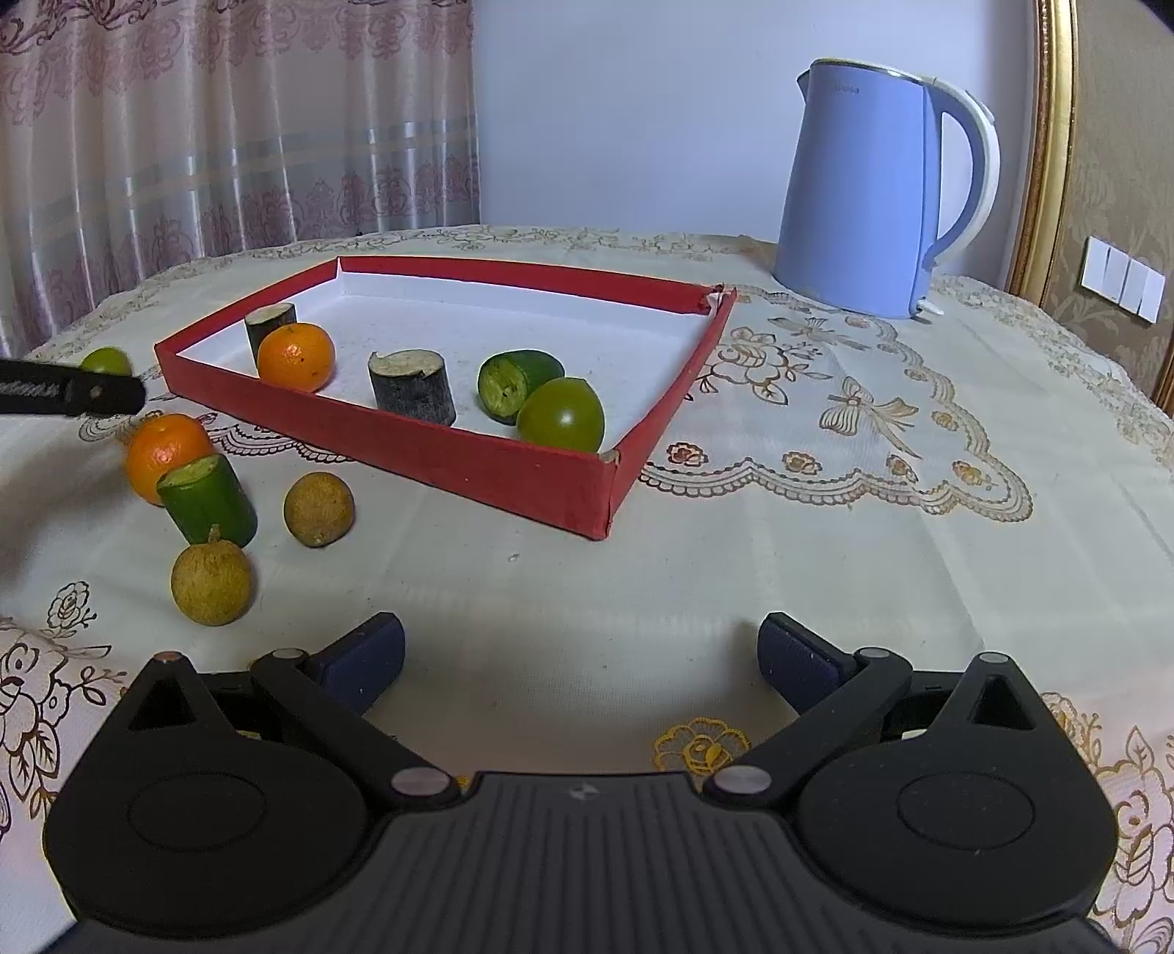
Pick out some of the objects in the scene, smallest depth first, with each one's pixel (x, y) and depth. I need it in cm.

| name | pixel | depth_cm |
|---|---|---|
| brown round fruit | [211, 582] | 14.3 |
| dark cylindrical vegetable piece | [200, 495] | 16.3 |
| brown round fruit | [318, 509] | 17.6 |
| orange fruit | [160, 445] | 18.5 |
| green round fruit | [563, 413] | 20.2 |
| dark cylindrical vegetable piece | [414, 384] | 22.2 |
| dark cylindrical vegetable piece | [506, 380] | 23.7 |
| orange fruit | [299, 357] | 25.1 |
| dark cylindrical vegetable piece | [261, 321] | 28.1 |
| red and white tray | [641, 343] | 31.6 |
| blue electric kettle | [858, 230] | 38.4 |

